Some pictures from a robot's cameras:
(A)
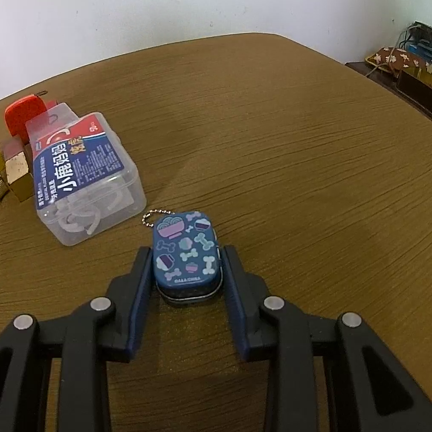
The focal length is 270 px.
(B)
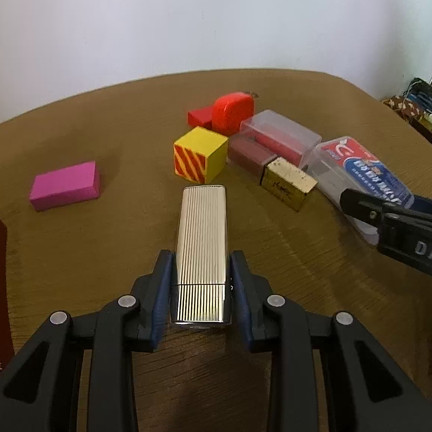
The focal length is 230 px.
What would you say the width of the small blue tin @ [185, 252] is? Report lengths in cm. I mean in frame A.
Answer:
2.8 centimeters.
